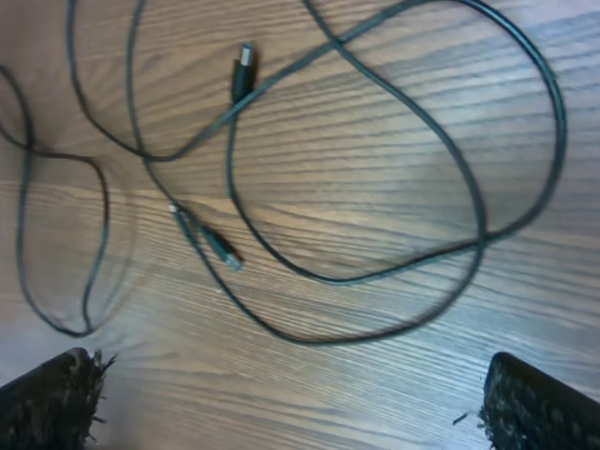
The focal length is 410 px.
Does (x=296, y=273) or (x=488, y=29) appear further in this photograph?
(x=296, y=273)

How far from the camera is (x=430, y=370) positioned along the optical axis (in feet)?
0.921

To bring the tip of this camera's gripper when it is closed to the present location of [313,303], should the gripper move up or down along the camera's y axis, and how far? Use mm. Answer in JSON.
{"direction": "down", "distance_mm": 26}

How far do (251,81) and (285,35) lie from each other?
41 millimetres

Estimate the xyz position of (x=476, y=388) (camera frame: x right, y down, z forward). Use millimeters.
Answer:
(117, 108, 268)

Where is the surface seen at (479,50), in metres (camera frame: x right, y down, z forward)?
(0.100, -0.098, 0.226)

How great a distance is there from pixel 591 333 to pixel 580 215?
0.224 feet

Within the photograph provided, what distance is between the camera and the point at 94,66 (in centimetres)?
37.9

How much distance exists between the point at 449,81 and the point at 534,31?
4.7 centimetres

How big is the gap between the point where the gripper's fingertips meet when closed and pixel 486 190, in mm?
190

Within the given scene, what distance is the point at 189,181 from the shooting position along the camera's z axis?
1.154ft

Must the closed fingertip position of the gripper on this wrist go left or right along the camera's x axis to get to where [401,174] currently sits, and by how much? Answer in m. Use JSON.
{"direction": "right", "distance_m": 0.066}

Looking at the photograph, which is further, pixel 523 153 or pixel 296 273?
pixel 296 273

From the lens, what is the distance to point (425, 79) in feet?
0.796

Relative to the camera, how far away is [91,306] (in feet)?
1.533

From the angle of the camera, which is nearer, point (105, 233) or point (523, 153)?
point (523, 153)

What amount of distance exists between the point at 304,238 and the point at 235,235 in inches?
2.58

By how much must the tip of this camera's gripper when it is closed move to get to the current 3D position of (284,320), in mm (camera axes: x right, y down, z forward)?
(-12, 44, 239)

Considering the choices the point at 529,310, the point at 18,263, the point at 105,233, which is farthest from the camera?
the point at 18,263

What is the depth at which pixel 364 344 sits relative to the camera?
30.1 centimetres

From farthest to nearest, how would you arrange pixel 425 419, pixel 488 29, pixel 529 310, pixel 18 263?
pixel 18 263, pixel 425 419, pixel 529 310, pixel 488 29

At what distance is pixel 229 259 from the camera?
33.7cm

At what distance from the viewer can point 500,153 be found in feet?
0.760

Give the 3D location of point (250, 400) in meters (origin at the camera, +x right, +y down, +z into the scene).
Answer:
(-0.045, 0.162, 0.373)

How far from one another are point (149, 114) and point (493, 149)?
280 mm

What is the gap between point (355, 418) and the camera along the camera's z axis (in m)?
0.320

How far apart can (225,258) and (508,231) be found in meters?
0.213
